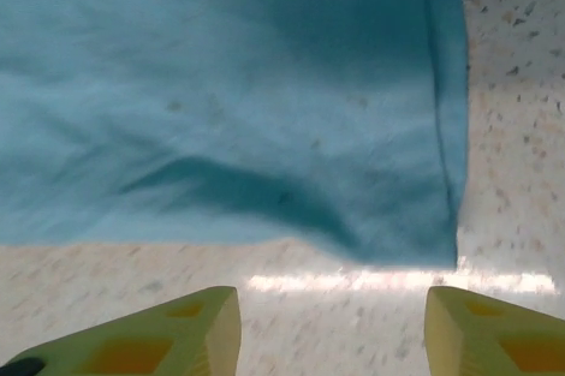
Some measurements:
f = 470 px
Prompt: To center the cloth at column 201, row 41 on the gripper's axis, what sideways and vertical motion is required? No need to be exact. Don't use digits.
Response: Left by forty-one millimetres / up by thirty-four millimetres.

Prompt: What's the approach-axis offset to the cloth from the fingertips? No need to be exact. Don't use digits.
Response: Seventy-seven millimetres.

